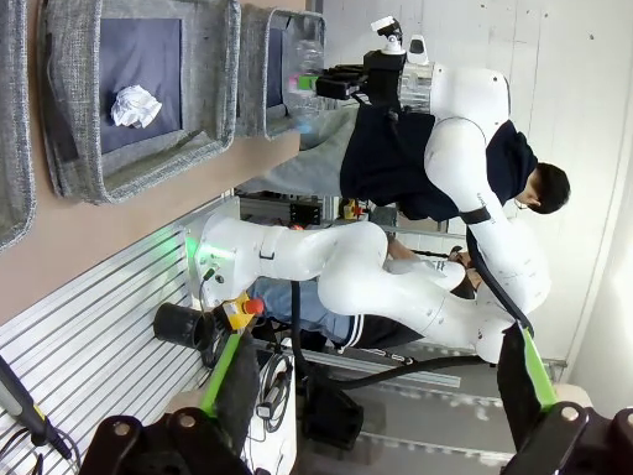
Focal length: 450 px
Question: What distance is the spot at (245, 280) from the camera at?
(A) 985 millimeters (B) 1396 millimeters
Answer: A

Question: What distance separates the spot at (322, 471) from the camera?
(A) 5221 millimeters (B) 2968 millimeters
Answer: B

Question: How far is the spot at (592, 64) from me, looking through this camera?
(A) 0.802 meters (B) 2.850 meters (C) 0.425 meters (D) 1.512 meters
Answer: B

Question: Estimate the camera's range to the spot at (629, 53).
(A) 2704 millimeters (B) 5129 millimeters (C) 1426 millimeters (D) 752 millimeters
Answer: A

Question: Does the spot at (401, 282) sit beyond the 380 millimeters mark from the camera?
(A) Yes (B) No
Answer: A

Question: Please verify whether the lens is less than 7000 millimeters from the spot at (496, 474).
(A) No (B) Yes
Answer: B

